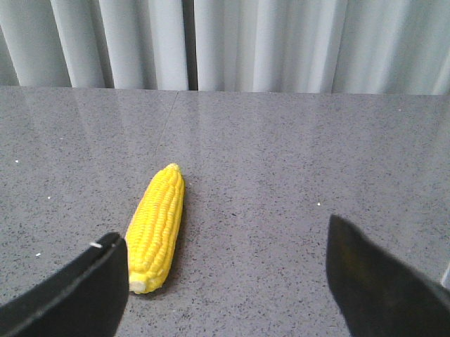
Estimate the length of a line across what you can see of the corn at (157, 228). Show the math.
Physical span ≈ 4.8 cm
Endpoints: (130, 222), (177, 233)
Apparent span = √((177 - 130)² + (233 - 222)²) = 48 px
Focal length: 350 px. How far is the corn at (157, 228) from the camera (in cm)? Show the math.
Distance = focal length · physical span / apparent span = 350 · 4.8 / 48 = 35.0 cm
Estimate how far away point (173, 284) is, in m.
0.333
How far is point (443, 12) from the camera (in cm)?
62.0
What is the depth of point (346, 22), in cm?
64.2
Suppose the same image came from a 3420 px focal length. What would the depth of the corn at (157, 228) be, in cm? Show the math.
Distance = focal length · physical span / apparent span = 3420 · 4.8 / 48 = 342.0 cm
